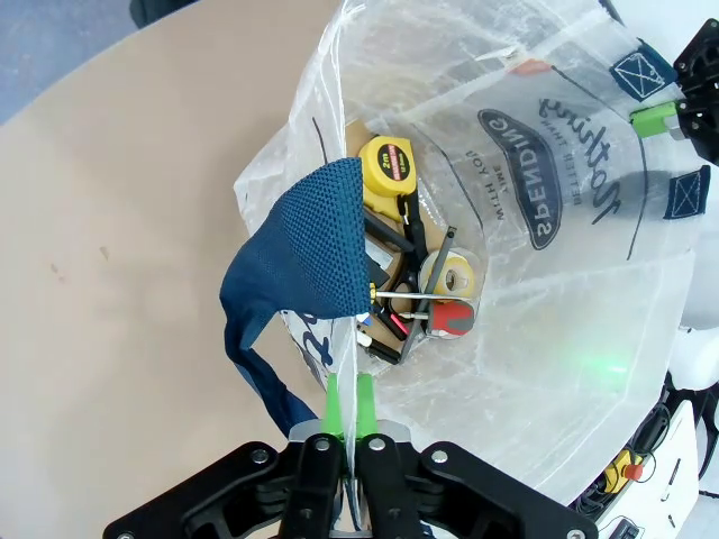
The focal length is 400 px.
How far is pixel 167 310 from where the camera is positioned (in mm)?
357

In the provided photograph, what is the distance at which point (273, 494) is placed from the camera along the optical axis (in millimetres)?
94

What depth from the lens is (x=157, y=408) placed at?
1.166 feet

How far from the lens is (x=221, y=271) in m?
0.37

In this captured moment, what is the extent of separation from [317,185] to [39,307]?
37.9 centimetres

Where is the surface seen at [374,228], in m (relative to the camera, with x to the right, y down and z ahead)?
(0.005, -0.042, 0.268)

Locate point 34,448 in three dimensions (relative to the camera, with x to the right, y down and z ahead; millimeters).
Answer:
(-357, 169, 305)

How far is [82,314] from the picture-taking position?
328mm

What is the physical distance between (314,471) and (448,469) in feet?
0.11

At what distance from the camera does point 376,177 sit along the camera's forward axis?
26.2cm

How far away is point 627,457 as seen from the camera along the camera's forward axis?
775mm

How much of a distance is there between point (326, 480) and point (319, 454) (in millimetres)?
11

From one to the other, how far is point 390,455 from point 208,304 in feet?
1.03

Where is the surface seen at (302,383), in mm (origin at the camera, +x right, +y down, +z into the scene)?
(-66, 94, 402)

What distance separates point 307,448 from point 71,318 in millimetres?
356

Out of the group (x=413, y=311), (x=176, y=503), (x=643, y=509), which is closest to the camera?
(x=176, y=503)

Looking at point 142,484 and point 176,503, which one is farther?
point 142,484

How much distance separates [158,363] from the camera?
1.166 feet

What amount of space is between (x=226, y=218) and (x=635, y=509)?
1167 mm

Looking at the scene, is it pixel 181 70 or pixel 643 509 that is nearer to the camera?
pixel 181 70

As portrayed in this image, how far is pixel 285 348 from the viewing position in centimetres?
39.5

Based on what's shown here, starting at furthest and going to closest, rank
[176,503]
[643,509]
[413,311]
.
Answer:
[643,509] → [413,311] → [176,503]

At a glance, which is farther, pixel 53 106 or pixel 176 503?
pixel 53 106
